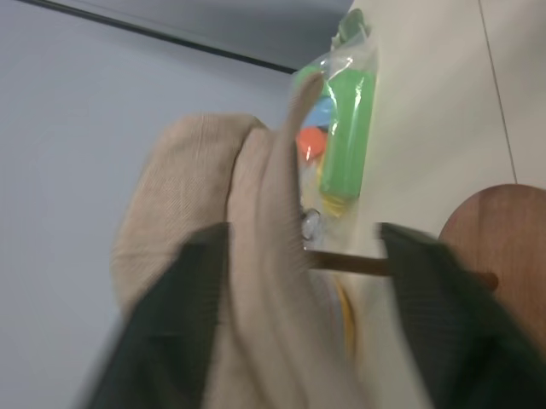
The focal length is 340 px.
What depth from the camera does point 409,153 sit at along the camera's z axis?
0.402 meters

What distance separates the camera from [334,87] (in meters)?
0.536

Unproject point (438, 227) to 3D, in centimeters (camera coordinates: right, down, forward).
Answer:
(16.2, 2.0, 32.9)

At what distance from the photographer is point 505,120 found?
27.0 cm

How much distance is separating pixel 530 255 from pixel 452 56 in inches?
9.00

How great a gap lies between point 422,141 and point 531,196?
6.37 inches

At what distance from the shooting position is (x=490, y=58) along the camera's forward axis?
0.297m

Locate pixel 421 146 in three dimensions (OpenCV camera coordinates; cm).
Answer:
(16.8, -6.8, 38.1)

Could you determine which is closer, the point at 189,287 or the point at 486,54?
the point at 189,287

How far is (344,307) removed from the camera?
18.15 inches

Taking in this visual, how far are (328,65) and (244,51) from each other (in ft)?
1.777

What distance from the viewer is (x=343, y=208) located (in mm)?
534

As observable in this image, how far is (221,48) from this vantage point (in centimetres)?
96.9

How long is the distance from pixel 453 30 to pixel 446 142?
127 mm

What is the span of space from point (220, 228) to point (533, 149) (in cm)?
25.6

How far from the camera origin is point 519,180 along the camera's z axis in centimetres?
24.9

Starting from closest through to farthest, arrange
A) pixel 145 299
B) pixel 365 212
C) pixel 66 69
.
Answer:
pixel 145 299 < pixel 365 212 < pixel 66 69

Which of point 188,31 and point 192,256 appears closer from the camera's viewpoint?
point 192,256

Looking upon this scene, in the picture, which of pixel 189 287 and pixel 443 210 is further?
pixel 443 210

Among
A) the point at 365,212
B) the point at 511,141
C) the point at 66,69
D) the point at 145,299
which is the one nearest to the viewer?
the point at 145,299

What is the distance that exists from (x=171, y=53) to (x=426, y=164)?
0.806 metres

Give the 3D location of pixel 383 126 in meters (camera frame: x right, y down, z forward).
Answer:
(0.154, -0.112, 0.469)

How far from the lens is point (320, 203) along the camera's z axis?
1.784ft
